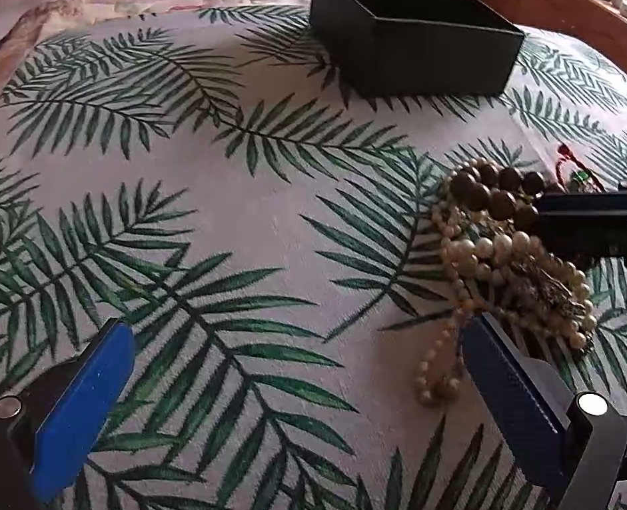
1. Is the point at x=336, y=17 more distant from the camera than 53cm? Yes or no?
No
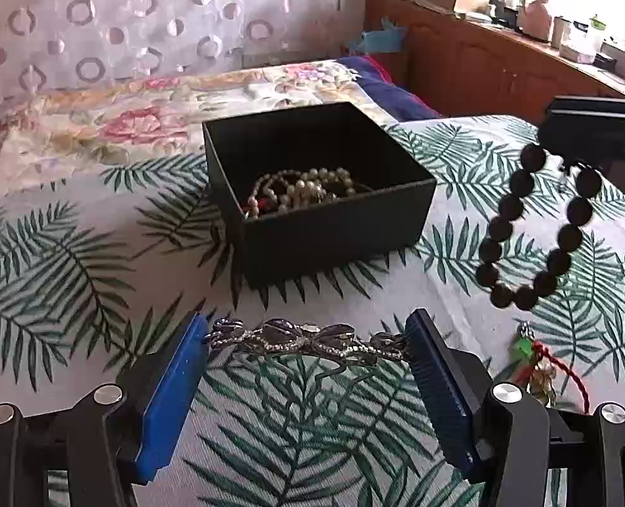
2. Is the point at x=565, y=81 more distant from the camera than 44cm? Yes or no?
Yes
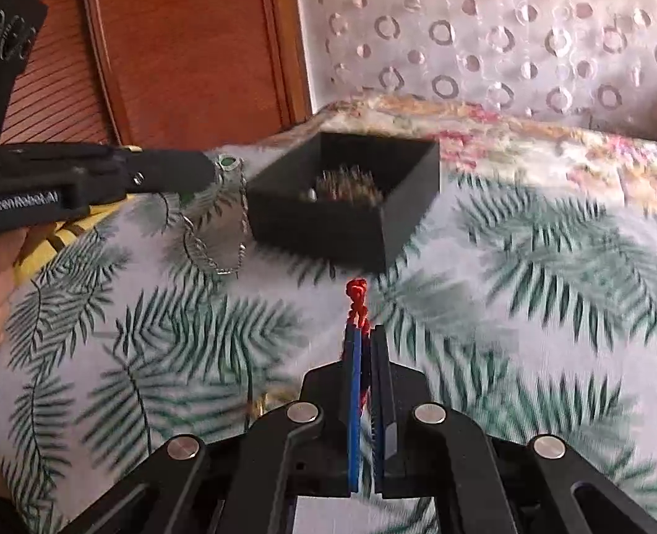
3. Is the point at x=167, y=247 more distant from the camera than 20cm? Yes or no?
Yes
